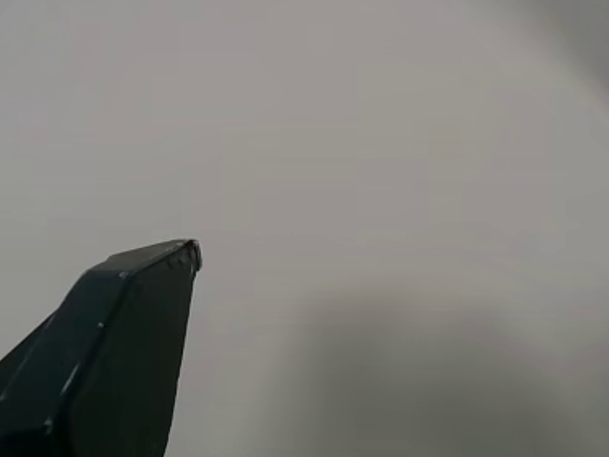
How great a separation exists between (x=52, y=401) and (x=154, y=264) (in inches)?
0.97

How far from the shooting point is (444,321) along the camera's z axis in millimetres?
130

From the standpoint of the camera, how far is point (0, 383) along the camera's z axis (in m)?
0.065

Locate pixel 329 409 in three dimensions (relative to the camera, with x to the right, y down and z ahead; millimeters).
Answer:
(5, 34, 122)

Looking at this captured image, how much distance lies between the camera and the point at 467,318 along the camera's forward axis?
129 mm

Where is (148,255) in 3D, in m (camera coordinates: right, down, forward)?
(-0.021, 0.004, 0.090)

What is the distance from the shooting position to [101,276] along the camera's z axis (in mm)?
77

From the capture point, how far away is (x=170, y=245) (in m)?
0.098

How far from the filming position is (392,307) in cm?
13.5

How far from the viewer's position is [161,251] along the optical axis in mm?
90

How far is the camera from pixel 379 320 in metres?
0.134

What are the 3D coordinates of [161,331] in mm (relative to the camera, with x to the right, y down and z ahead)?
(-18, 13, 85)

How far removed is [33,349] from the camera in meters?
0.067
